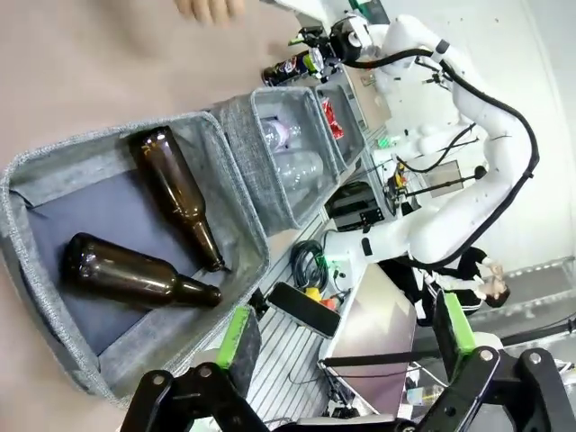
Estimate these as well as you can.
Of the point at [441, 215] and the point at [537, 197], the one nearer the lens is the point at [441, 215].
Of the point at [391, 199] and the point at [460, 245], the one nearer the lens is the point at [460, 245].
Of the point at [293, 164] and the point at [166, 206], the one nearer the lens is the point at [166, 206].
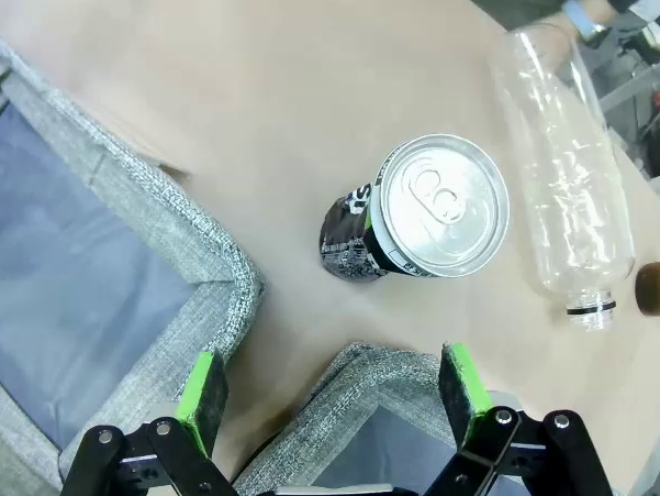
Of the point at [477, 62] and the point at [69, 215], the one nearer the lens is the point at [69, 215].
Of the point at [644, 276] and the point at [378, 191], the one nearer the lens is the point at [378, 191].
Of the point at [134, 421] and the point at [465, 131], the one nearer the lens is the point at [134, 421].
